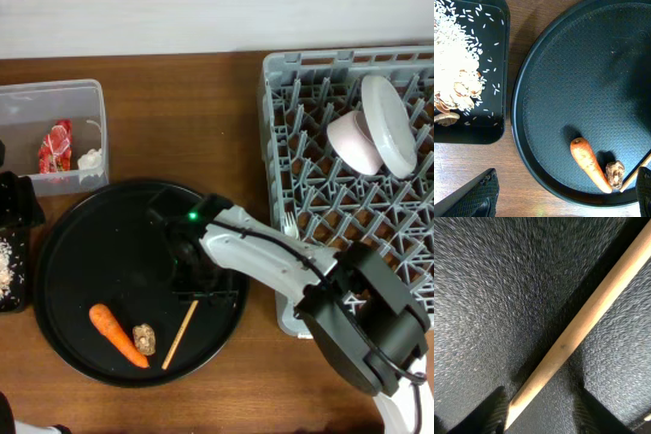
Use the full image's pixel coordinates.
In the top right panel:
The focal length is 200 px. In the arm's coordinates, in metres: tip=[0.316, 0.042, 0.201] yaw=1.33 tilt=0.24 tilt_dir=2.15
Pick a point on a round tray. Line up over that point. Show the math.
Round tray: pixel (574, 72)
Where the gripper would land: (546, 92)
Gap right in the picture ~ 0.043 m
Gap up in the picture ~ 0.029 m
Picture right, in the arm's axes = (cos(yaw), sin(yaw)) = (cos(1.33), sin(1.33)) = (0.238, 0.971)
Picture up, in the arm's axes = (-sin(yaw), cos(yaw)) = (-0.971, 0.238)
Move = gap right * picture right + gap up * picture up = 0.043 * (0.238, 0.971) + 0.029 * (-0.971, 0.238) = (-0.018, 0.049) m
Goal = tip + move = (0.316, 0.042) + (-0.018, 0.049) = (0.298, 0.091) m
Distance to move = sqrt((-0.018)**2 + 0.049**2) = 0.052 m
Already lined up (within 0.02 m)? 0.052 >= 0.02, so no
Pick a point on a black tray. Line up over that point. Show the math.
Black tray: pixel (448, 136)
Where the gripper would land: (546, 92)
Gap right in the picture ~ -0.136 m
Gap up in the picture ~ -0.054 m
Picture right, in the arm's axes = (cos(yaw), sin(yaw)) = (cos(1.33), sin(1.33)) = (0.238, 0.971)
Picture up, in the arm's axes = (-sin(yaw), cos(yaw)) = (-0.971, 0.238)
Move = gap right * picture right + gap up * picture up = -0.136 * (0.238, 0.971) + (-0.054) * (-0.971, 0.238) = (0.020, -0.145) m
Goal = tip + move = (0.316, 0.042) + (0.020, -0.145) = (0.336, -0.103) m
Distance to move = sqrt(0.020**2 + (-0.145)**2) = 0.146 m
Already lined up (within 0.02 m)? 0.146 >= 0.02, so no
